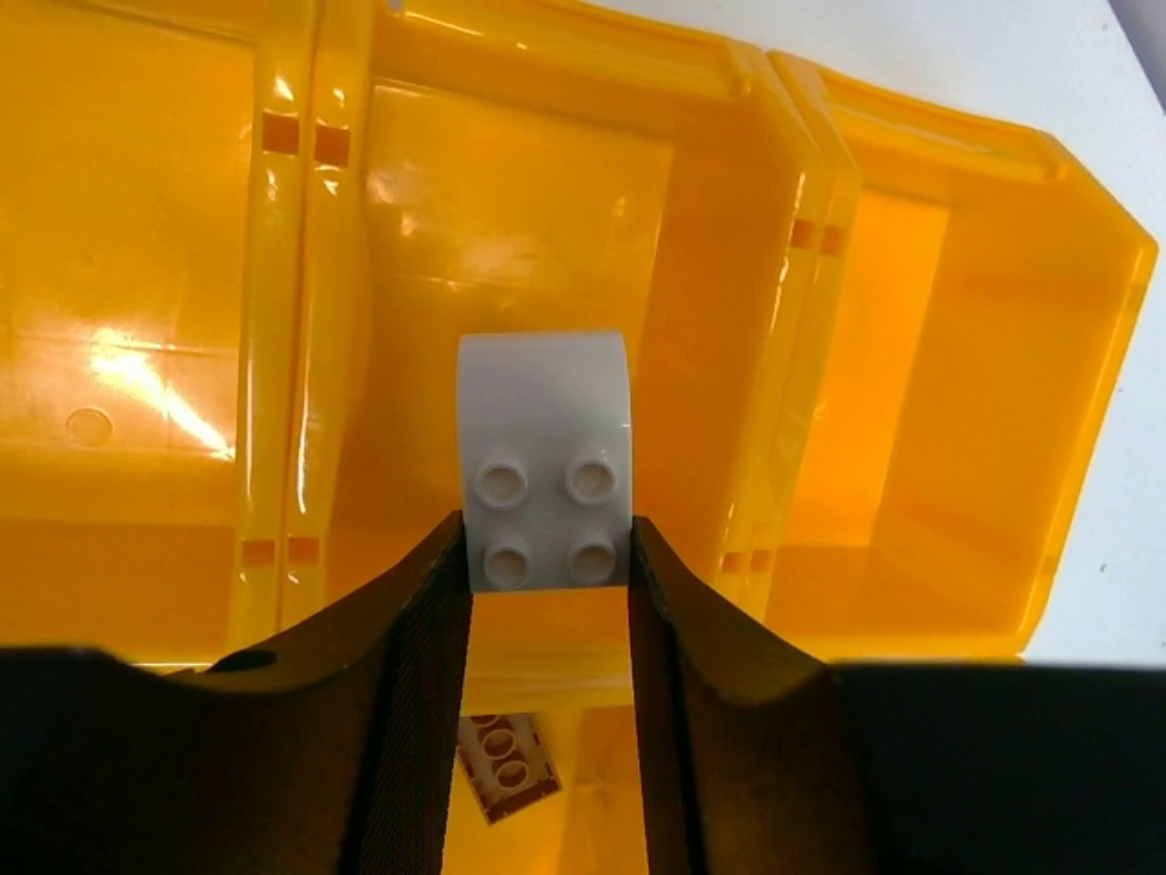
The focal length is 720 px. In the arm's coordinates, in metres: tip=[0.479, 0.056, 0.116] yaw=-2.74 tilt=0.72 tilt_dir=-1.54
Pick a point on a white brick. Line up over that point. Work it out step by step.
White brick: at (543, 440)
Where the gripper would land: (552, 526)
Gap right in the picture ≈ -0.006 m
Gap up in the picture ≈ 0.022 m
Picture right, in the arm's axes = (cos(yaw), sin(yaw)) = (cos(-2.74), sin(-2.74)) = (-0.920, -0.391)
Picture up, in the arm's axes = (-sin(yaw), cos(yaw)) = (0.391, -0.920)
Move = gap right × picture right + gap up × picture up = -0.006 × (-0.920, -0.391) + 0.022 × (0.391, -0.920) = (0.014, -0.018) m
Target = tip + move = (0.479, 0.056) + (0.014, -0.018) = (0.493, 0.038) m
Length of the move = √(0.014² + (-0.018)²) = 0.023 m
Lined up to begin with (within 0.02 m)? 0.023 ≥ 0.02, so no
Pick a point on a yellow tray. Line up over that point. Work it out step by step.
Yellow tray: at (911, 349)
Where the gripper would land: (552, 526)
Gap right in the picture ≈ 0.173 m
Gap up in the picture ≈ 0.026 m
Picture right, in the arm's axes = (cos(yaw), sin(yaw)) = (cos(-2.74), sin(-2.74)) = (-0.920, -0.391)
Picture up, in the arm's axes = (-sin(yaw), cos(yaw)) = (0.391, -0.920)
Move = gap right × picture right + gap up × picture up = 0.173 × (-0.920, -0.391) + 0.026 × (0.391, -0.920) = (-0.149, -0.092) m
Target = tip + move = (0.479, 0.056) + (-0.149, -0.092) = (0.330, -0.036) m
Length of the move = √((-0.149)² + (-0.092)²) = 0.175 m
Lined up to begin with (within 0.02 m)? 0.175 ≥ 0.02, so no
